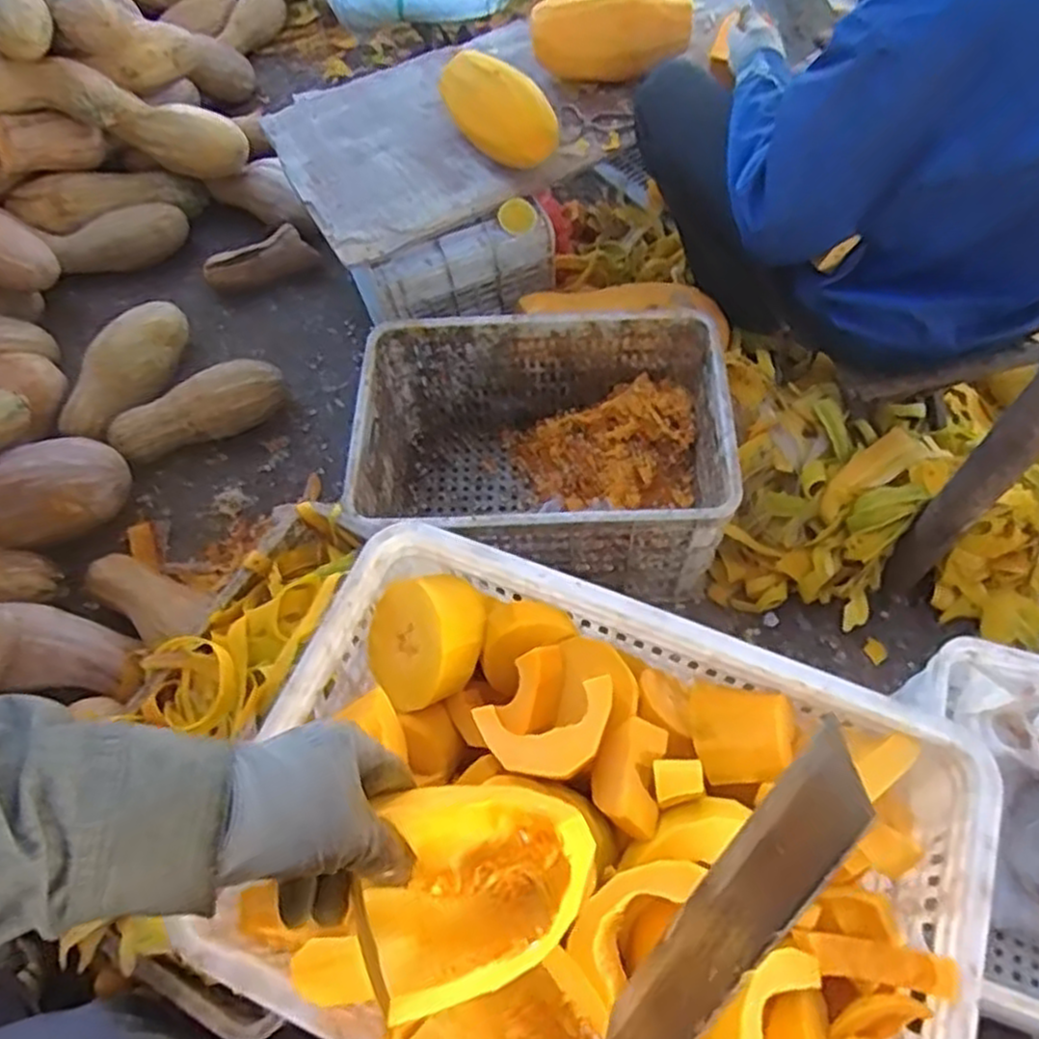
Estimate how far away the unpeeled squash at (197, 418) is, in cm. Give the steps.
Edges: (109, 445), (283, 375)
Physical span: about 34.5 cm
Span in pixels = sqrt((283 - 109)^2 + (445 - 375)^2) = 188 px
Focal length: about 760 px
Distance from the camera = focal length * physical span / span in pixels = 760 * 34.5 / 188 = 139.5 cm
